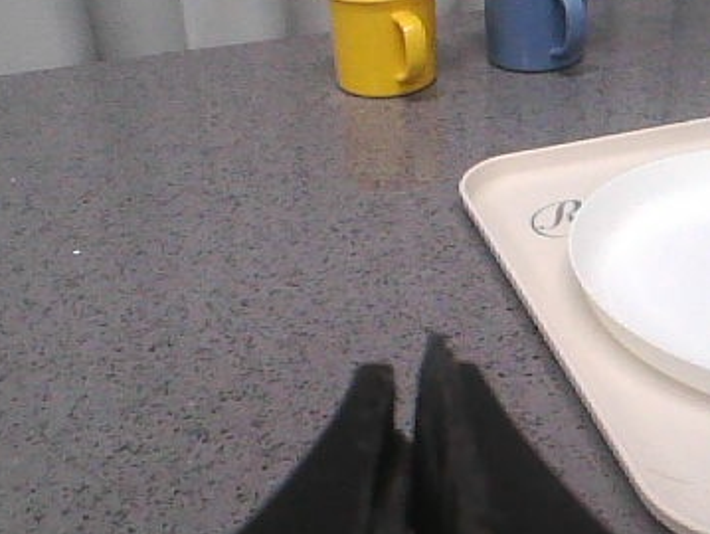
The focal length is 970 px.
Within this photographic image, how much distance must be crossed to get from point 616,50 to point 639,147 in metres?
0.174

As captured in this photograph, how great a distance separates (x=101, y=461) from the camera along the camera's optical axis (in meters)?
0.360

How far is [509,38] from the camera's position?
2.100 feet

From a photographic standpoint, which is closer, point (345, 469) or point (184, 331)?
point (345, 469)

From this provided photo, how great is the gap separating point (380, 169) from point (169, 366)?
18.9 cm

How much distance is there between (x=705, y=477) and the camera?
317mm

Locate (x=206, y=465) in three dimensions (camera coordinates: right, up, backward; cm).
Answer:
(-5.2, -6.9, -35.1)

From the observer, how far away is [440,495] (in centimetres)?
9.9

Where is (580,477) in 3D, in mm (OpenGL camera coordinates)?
(76, -70, -325)

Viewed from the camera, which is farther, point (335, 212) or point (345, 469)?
point (335, 212)

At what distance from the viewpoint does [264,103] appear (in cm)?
64.0

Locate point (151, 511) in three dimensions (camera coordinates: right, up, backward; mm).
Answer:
(-67, -81, -336)

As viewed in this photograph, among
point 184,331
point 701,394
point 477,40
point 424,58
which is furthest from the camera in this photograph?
point 477,40

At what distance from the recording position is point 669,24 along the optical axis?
2.284ft

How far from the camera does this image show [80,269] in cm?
47.7

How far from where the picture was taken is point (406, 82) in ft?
2.049

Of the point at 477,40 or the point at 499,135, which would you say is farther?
the point at 477,40

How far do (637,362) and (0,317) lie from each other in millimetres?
278

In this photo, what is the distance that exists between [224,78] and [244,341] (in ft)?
1.071

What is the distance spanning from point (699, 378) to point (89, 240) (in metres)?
0.308

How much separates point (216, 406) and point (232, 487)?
0.147ft

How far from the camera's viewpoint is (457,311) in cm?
41.4

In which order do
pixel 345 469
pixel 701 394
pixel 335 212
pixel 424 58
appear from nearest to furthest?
pixel 345 469 < pixel 701 394 < pixel 335 212 < pixel 424 58
